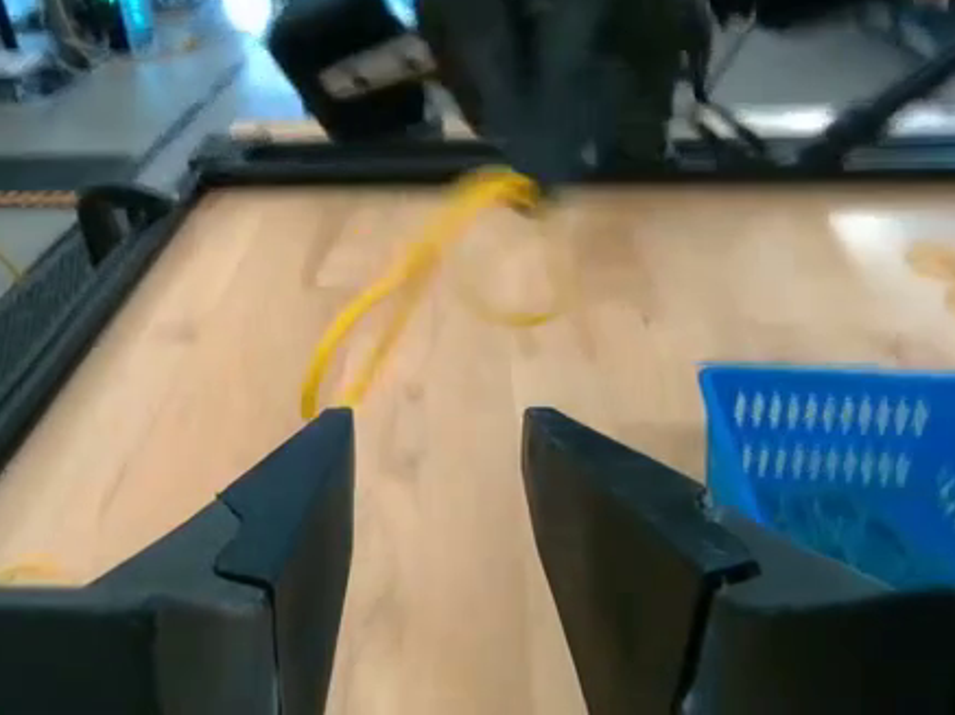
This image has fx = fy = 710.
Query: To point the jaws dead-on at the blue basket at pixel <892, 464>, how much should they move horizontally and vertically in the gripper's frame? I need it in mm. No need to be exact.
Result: right: 208, down: 100
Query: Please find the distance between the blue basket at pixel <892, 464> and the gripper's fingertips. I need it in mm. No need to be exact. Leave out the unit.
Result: 283
